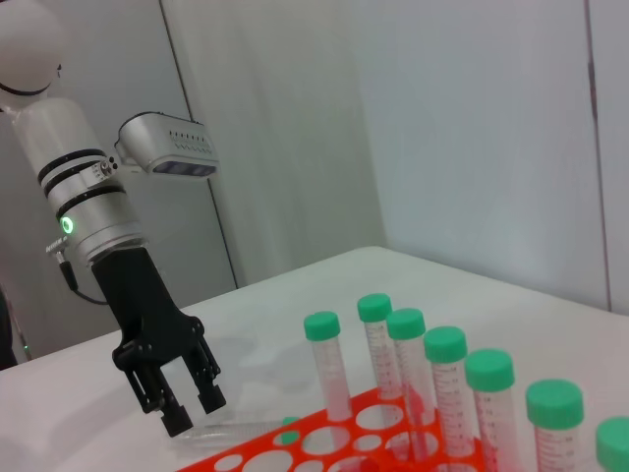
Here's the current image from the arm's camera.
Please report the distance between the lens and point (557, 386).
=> Approximately 242 mm.
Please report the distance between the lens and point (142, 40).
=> Approximately 2051 mm.
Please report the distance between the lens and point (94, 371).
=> Approximately 662 mm.
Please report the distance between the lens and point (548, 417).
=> Approximately 232 mm.
